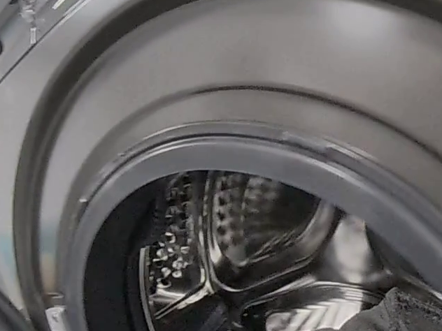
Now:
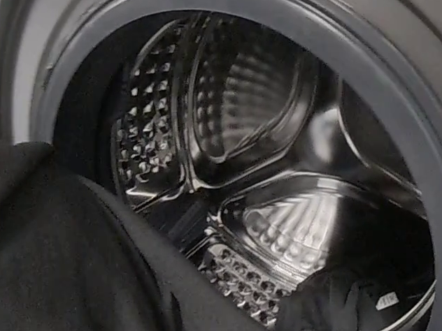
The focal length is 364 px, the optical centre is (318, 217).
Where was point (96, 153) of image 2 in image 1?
[125, 271]
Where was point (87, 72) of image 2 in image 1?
[119, 210]
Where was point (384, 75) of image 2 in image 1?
[440, 252]
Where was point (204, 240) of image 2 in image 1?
out of view
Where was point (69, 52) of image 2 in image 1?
[104, 192]
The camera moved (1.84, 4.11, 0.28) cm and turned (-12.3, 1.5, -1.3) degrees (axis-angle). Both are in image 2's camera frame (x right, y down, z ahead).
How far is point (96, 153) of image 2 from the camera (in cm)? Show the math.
Match in image 1: (125, 271)
Lens distortion: too large to triangulate
Estimated depth: about 28.3 cm
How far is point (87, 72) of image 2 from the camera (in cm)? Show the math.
Match in image 1: (119, 210)
Lens distortion: too large to triangulate
Estimated depth: about 20.1 cm
